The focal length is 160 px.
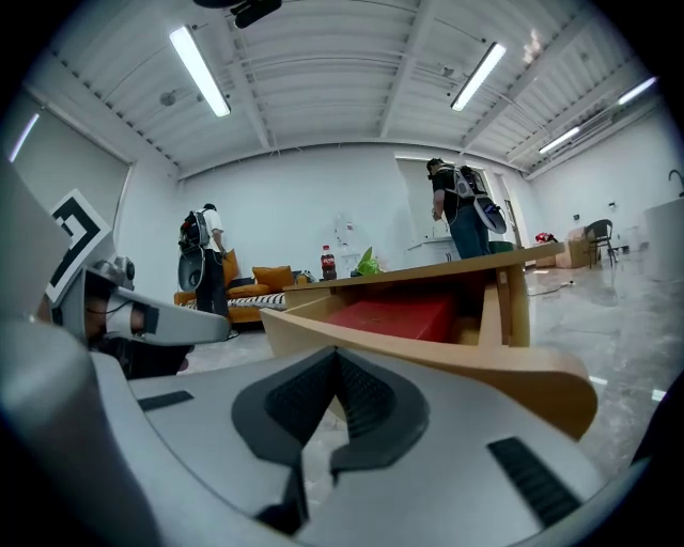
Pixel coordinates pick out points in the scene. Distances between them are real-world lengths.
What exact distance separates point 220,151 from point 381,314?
361.4cm

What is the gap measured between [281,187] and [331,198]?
0.825 metres

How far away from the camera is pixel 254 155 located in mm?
2262

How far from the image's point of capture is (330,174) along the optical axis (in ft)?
7.753

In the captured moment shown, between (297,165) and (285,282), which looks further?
(297,165)

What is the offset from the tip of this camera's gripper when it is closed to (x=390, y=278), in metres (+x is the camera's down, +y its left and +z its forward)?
(-0.040, -0.087, 0.144)

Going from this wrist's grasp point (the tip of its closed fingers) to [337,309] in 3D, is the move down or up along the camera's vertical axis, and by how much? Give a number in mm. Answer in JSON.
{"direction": "down", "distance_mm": 45}

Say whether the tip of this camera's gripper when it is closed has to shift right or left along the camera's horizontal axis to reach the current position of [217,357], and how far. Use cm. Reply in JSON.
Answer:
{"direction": "left", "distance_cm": 89.4}

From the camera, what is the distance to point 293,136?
87.75 inches

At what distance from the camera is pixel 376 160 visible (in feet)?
8.019

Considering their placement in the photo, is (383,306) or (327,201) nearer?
(383,306)

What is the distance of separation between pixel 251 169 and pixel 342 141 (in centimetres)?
162.4

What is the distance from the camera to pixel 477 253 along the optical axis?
139.4 centimetres

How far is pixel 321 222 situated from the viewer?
2.285 m

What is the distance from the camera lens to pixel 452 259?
1.851 meters

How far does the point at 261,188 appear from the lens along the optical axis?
7.487 feet

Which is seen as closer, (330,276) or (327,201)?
(330,276)

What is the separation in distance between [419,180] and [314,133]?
2023mm

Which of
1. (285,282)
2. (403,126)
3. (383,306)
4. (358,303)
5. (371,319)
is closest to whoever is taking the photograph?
(371,319)

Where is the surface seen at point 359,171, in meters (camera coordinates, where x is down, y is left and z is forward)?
(-1.620, -0.313, 2.399)

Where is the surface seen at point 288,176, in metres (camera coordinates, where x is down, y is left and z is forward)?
(-1.504, 0.846, 2.323)

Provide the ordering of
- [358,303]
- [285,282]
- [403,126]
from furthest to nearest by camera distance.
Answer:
1. [403,126]
2. [285,282]
3. [358,303]

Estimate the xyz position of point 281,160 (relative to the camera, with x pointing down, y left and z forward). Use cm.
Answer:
(-185.3, 99.8, 233.8)

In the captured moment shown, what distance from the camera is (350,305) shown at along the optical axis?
16.66 inches

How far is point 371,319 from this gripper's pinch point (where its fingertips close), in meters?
0.115

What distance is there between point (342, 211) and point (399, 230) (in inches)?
35.74

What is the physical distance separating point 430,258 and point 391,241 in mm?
650
